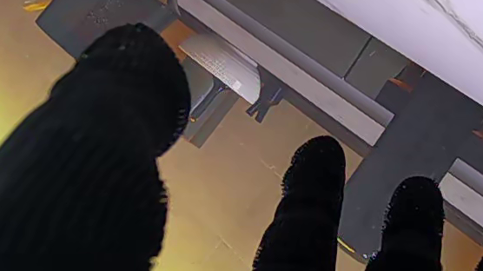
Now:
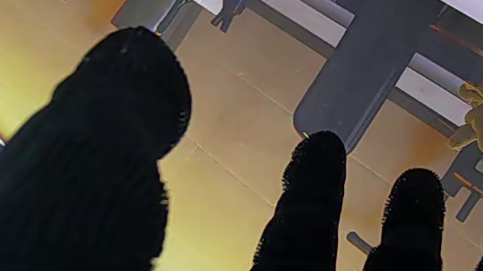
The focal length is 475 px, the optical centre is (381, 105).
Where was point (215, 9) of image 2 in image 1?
[252, 98]
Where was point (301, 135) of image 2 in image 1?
hidden
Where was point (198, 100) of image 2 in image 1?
[227, 191]
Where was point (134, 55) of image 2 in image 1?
on the gripper
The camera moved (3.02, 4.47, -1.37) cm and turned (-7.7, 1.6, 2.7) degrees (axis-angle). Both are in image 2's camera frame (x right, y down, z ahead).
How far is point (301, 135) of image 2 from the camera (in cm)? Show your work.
Match in image 1: hidden, so can't triangulate
Estimated depth ≈ 58.0 cm
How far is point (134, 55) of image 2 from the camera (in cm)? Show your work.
Match in image 1: it moves with the camera, so can't triangulate
Estimated depth ≈ 7.8 cm
